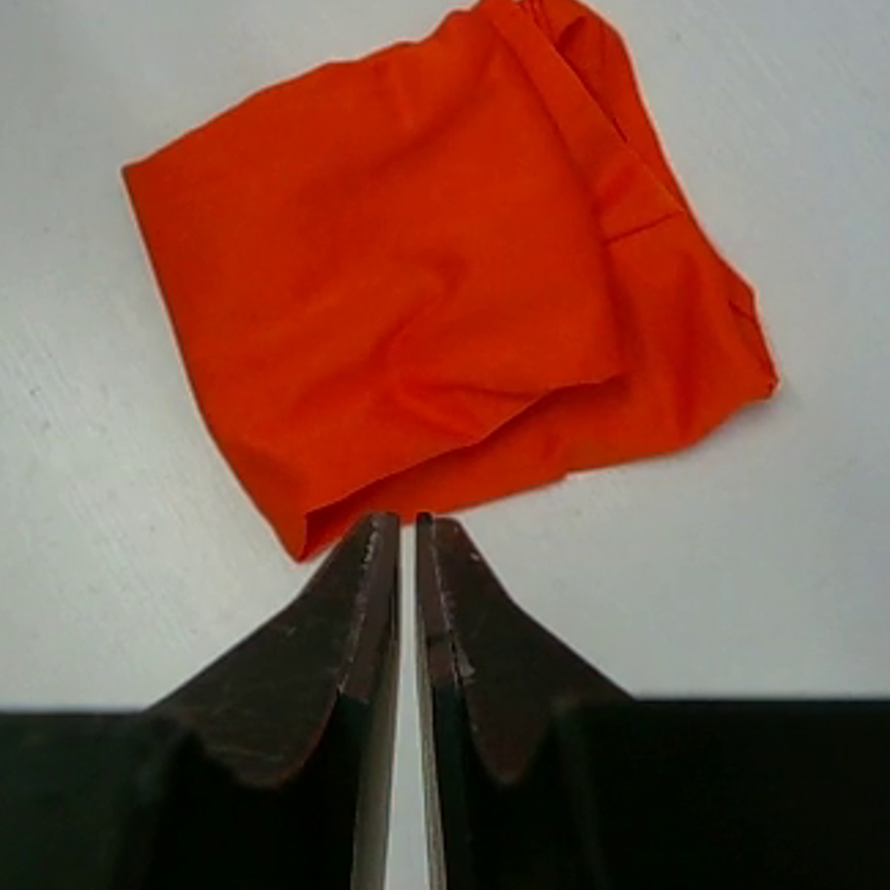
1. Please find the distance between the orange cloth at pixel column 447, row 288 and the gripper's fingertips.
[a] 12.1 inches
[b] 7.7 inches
a
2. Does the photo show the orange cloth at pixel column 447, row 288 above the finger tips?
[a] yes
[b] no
a
